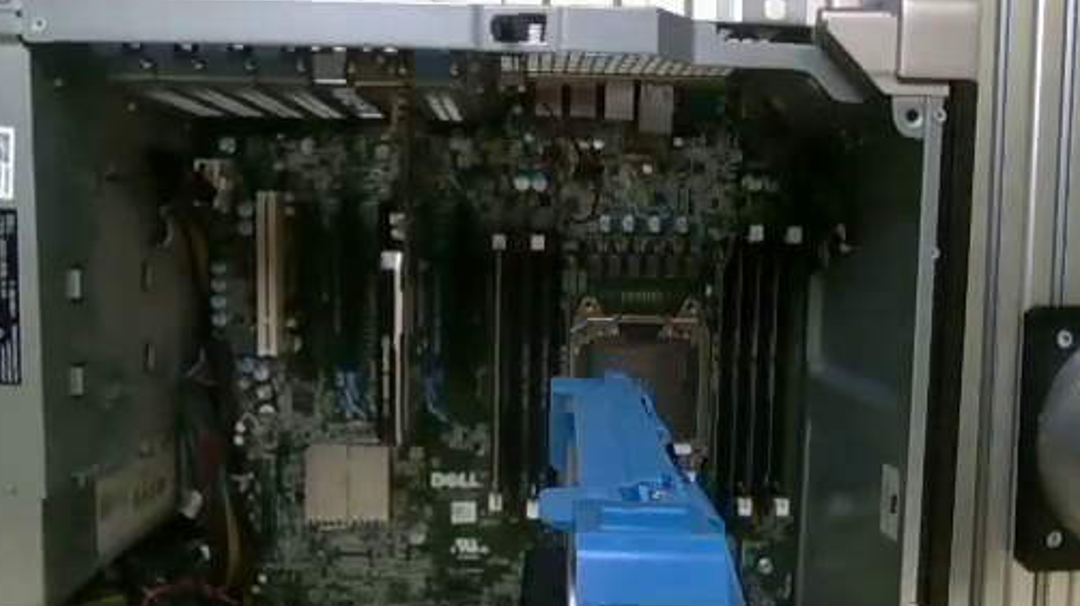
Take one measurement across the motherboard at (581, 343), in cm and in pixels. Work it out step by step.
Real size ~ 31.3 cm
Edge pixels: (231, 373), (795, 325)
Size in the image = sqrt((795 - 231)**2 + (373 - 325)**2) = 566 px
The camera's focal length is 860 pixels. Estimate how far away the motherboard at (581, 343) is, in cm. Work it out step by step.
Depth = focal length * real size / size in the image = 860 * 31.3 / 566 = 47.6 cm
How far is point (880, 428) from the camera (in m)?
0.383
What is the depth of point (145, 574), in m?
0.426
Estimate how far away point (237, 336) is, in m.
0.462
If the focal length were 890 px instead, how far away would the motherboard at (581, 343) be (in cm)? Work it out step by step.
Depth = focal length * real size / size in the image = 890 * 31.3 / 566 = 49.2 cm
